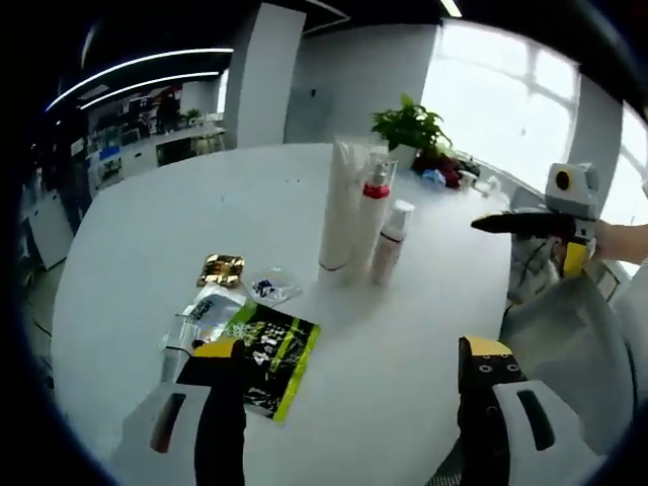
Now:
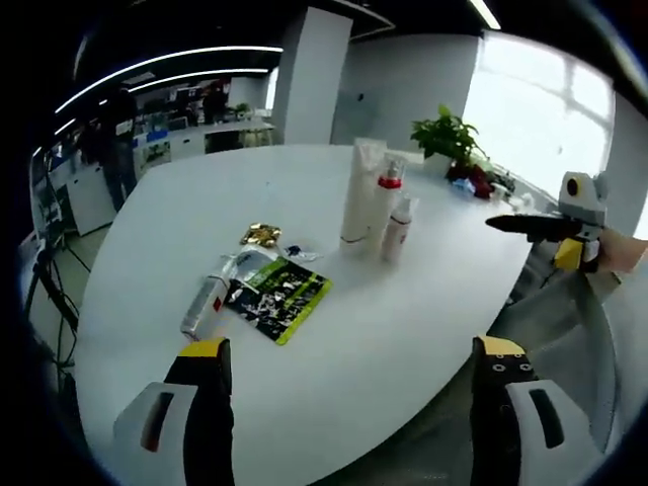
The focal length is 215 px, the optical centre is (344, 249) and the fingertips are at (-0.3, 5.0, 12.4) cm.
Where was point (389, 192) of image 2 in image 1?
[376, 203]
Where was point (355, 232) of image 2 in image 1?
[338, 256]
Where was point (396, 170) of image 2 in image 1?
[383, 175]
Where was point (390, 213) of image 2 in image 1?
[379, 228]
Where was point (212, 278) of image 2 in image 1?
[172, 350]
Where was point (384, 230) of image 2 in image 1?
[373, 249]
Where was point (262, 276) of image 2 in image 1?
[233, 332]
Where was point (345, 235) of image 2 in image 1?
[325, 261]
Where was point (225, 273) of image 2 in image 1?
[186, 338]
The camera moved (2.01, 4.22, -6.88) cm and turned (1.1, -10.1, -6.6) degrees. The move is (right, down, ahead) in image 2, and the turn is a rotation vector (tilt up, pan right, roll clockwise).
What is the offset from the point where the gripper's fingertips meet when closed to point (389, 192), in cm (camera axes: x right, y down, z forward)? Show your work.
Match in image 1: (376, 203)
Lens distortion: small
Without the rotation = (376, 203) rotated by (-1.1, 10.1, 6.6) degrees = (421, 212)
Disparity in x = 421 - 389 = 32 px
Pixels from centre = 421 - 344 = 77 px
Depth = (focal length * move right - pixels from centre * move ahead) / disparity = (215 * 2.01 - 77 * (-6.88)) / 32 = (432.15 - (-529.76)) / 32 = 961.91 / 32 = 30.1 cm
Right of the camera: about 6.5 cm
Down from the camera: about -8.2 cm
Offset = (right, down, depth) - fingertips = (6.5, -8.2, 30.1) - (-0.3, 5.0, 12.4) = (6.8, -13.2, 17.7) cm
Would closing now pinch that exact spot? no
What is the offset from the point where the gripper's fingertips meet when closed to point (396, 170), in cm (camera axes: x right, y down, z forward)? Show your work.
Match in image 1: (383, 175)
Lens distortion: small
Without the rotation = (383, 175) rotated by (-1.1, 10.1, 6.6) degrees = (432, 183)
Disparity in x = 432 - 396 = 36 px
Pixels from centre = 432 - 344 = 88 px
Depth = (focal length * move right - pixels from centre * move ahead) / disparity = (215 * 2.01 - 88 * (-6.88)) / 36 = (432.15 - (-605.44)) / 36 = 1037.59 / 36 = 28.8 cm
Right of the camera: about 7.5 cm
Down from the camera: about -11.3 cm
Offset = (right, down, depth) - fingertips = (7.5, -11.3, 28.8) - (-0.3, 5.0, 12.4) = (7.8, -16.3, 16.4) cm
Would closing now pinch that exact spot? no
